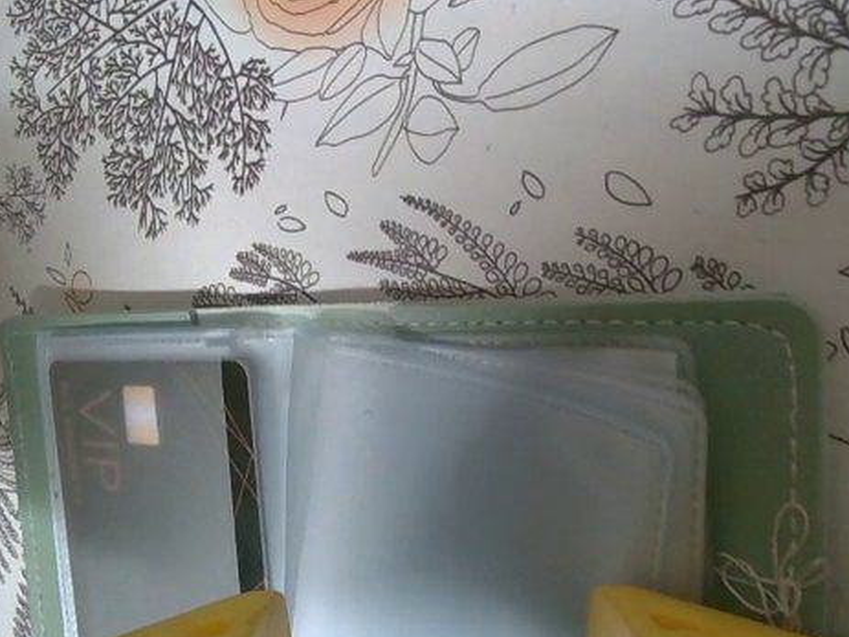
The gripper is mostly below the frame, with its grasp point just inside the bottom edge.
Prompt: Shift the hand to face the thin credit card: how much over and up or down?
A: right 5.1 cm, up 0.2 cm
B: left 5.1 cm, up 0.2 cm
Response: B

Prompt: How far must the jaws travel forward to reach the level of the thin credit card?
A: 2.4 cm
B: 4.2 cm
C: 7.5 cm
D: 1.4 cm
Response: B

